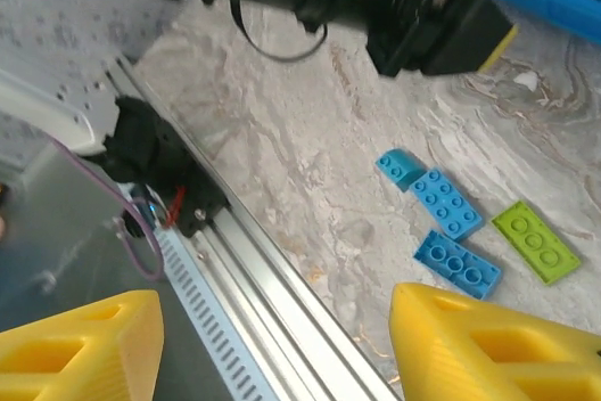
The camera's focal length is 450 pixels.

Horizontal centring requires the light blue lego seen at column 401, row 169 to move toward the left.
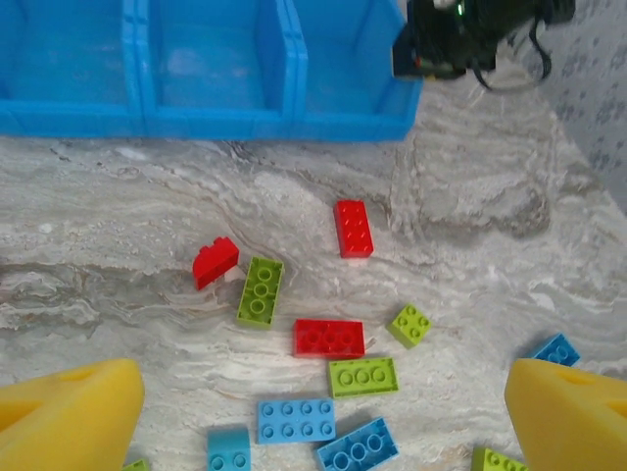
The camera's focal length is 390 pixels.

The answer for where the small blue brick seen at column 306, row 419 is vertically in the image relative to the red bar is down.
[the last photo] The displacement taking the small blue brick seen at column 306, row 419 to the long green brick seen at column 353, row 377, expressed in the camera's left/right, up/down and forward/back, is 4.3 cm right, 2.1 cm up and 3.4 cm forward.
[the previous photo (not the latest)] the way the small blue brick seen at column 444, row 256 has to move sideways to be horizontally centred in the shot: left.
